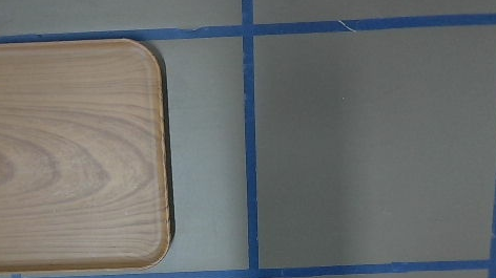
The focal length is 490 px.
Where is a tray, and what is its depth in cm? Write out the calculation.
Location: (20, 153)
Edge pixels: (14, 44), (22, 270)
Span in pixels = sqrt((22 - 14)^2 + (270 - 44)^2) = 226 px
Actual span ≈ 22.5 cm
Depth = focal length * actual span / span in pixels = 490 * 22.5 / 226 = 48.8 cm
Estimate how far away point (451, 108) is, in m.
0.460
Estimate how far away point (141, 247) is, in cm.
48.9
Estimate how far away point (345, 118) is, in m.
0.463
